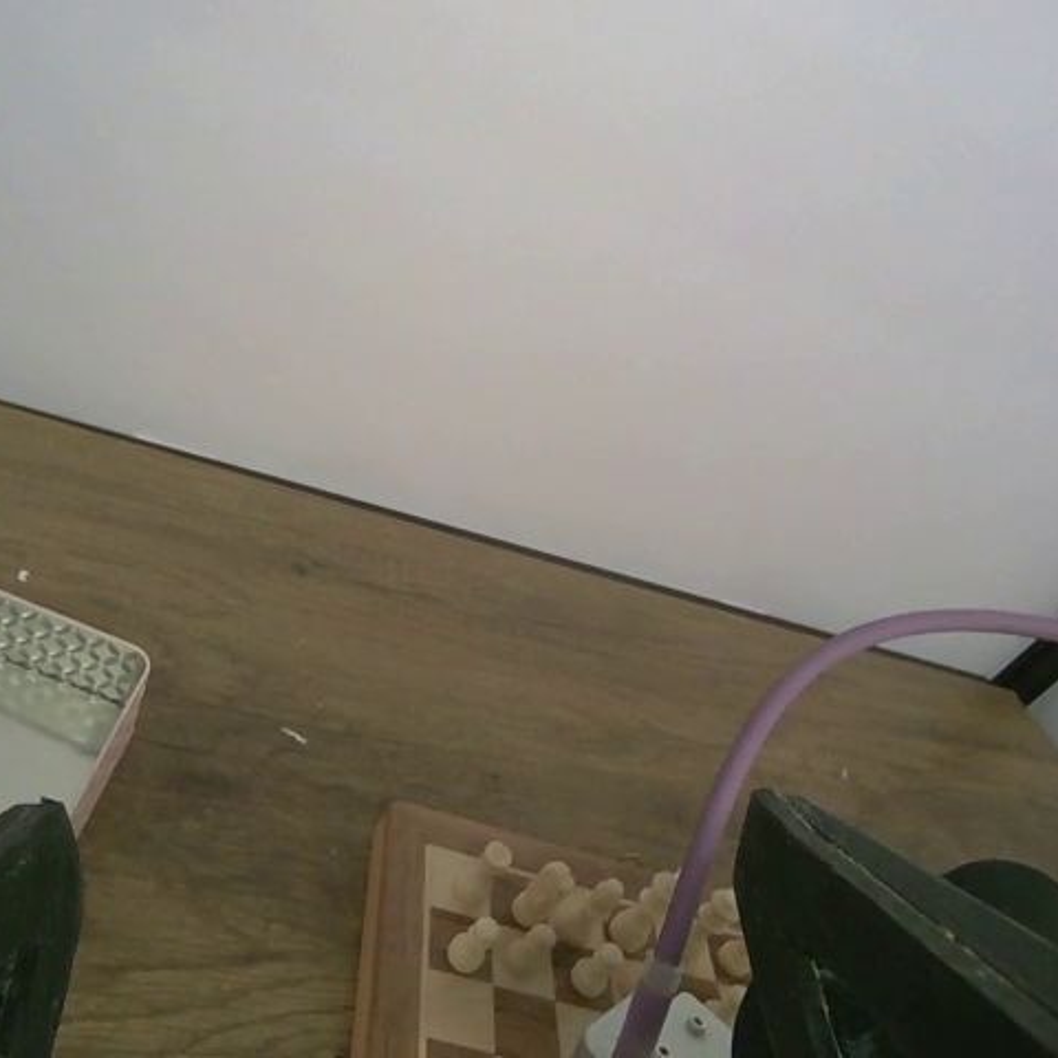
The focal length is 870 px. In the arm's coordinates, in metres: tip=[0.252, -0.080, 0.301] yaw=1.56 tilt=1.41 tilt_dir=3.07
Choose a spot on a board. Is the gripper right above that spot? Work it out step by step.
Board: pixel (419, 1012)
Spot straight below the gripper: below the picture
Error right in the picture ≈ 0.106 m
Error up in the picture ≈ 0.121 m
Picture right, in the arm's axes = (cos(yaw), sin(yaw)) = (cos(1.56), sin(1.56)) = (0.011, 1.000)
Picture up, in the arm's axes = (-sin(yaw), cos(yaw)) = (-1.000, 0.011)
Move = error right * picture right + error up * picture up = 0.106 * (0.011, 1.000) + 0.121 * (-1.000, 0.011) = (-0.120, 0.107) m
Target = tip + move = (0.252, -0.080) + (-0.120, 0.107) = (0.132, 0.027) m
Length of the move = sqrt((-0.120)^2 + 0.107^2) = 0.161 m
Lined up (within 0.02 m)? 0.161 >= 0.02, so no
